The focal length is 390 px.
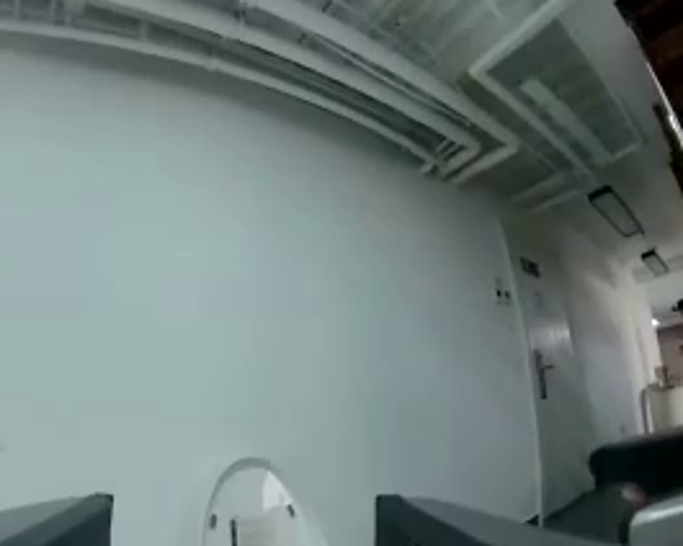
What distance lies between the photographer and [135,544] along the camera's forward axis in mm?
823

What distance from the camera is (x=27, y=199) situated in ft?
3.10

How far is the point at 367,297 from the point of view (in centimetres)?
174.1

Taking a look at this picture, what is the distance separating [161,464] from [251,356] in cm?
46.7

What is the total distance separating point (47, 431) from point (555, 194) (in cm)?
358.3

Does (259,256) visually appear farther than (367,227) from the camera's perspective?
No

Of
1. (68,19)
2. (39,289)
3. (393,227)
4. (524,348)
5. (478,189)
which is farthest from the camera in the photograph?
(478,189)

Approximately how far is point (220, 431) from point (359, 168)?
147.8 centimetres

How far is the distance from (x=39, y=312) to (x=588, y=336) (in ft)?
14.03

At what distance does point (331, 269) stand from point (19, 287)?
117.2 centimetres

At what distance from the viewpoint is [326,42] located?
1.56 metres

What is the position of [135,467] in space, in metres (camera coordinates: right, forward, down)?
(-0.562, 0.904, 0.552)

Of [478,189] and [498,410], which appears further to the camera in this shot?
[478,189]

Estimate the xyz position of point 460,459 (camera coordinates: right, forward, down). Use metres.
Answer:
(0.614, 1.816, 0.898)

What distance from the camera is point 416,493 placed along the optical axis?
1.56m

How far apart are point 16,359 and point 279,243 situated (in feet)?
3.34

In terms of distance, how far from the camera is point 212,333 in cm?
121.2

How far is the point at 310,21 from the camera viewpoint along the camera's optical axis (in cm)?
139.6

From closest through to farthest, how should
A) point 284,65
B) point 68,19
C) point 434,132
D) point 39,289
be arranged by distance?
point 39,289 → point 68,19 → point 284,65 → point 434,132

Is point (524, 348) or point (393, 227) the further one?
point (524, 348)

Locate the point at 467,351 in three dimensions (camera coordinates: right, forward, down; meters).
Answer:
(0.696, 2.126, 0.416)

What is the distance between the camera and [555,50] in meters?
2.04

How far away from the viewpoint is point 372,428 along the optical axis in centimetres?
151.5
